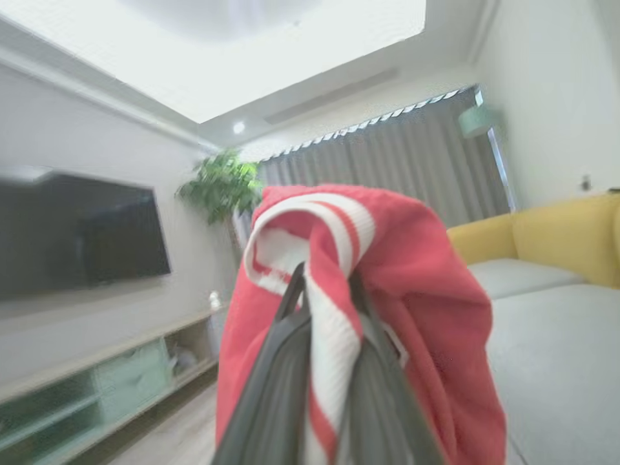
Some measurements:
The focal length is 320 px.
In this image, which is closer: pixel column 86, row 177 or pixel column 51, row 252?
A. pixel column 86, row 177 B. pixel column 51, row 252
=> B.
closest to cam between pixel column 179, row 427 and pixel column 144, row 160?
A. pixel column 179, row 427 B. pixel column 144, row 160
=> A.
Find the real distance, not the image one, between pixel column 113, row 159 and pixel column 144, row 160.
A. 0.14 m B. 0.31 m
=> B.
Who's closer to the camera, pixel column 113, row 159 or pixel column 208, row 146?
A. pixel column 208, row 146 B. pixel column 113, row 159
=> B.
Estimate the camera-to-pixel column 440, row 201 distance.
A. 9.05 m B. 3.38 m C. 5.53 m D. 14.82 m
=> B.
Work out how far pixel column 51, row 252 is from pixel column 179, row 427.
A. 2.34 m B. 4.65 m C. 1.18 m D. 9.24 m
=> C.
